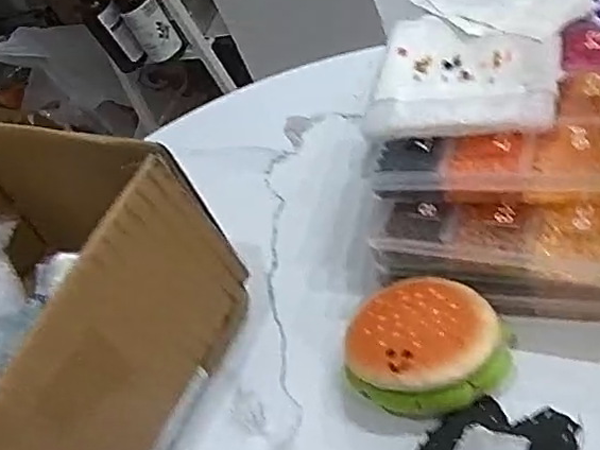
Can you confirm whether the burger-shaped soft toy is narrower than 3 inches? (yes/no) yes
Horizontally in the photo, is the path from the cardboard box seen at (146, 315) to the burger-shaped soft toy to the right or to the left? right
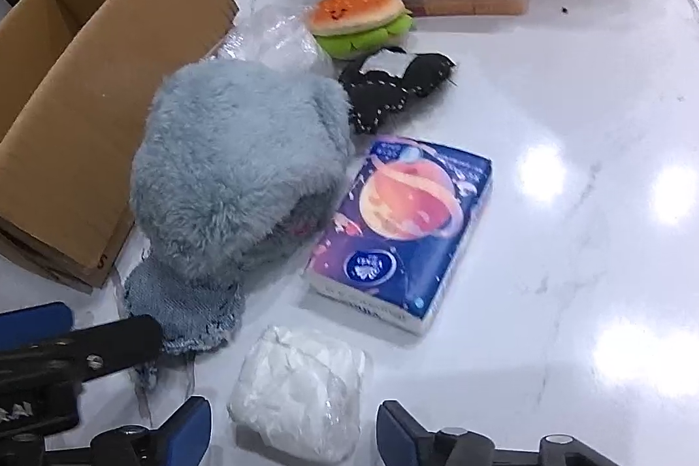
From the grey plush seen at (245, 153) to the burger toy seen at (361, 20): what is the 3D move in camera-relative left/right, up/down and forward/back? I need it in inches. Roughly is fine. 2 inches right / 4 inches up / 2 inches forward
